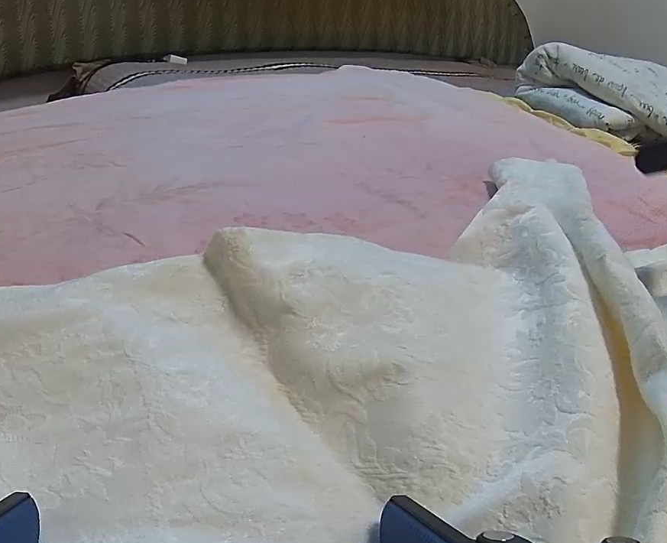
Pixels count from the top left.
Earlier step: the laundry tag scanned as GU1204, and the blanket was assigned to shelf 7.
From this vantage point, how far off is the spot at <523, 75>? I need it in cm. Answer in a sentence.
The camera is separated from the spot at <523, 75> by 103.5 centimetres.
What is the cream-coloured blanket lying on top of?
It is lying on top of the pink cover on the bed.
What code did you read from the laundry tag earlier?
The laundry tag code was GU1204.
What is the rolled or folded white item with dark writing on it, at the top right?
It looks like a folded quilt or blanket with printed lettering.
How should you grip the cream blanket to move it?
Pinch a raised fold and lift gently.
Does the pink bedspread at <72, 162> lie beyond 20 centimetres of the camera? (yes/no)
yes
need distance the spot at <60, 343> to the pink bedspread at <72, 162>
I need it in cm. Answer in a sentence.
Measured in 3D, the distance from the spot at <60, 343> to the pink bedspread at <72, 162> is 28.4 centimetres.
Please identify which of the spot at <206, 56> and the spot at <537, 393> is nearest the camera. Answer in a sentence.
In this photo, of the spot at <206, 56> and the spot at <537, 393>, the one closer to the camera is the spot at <537, 393>.
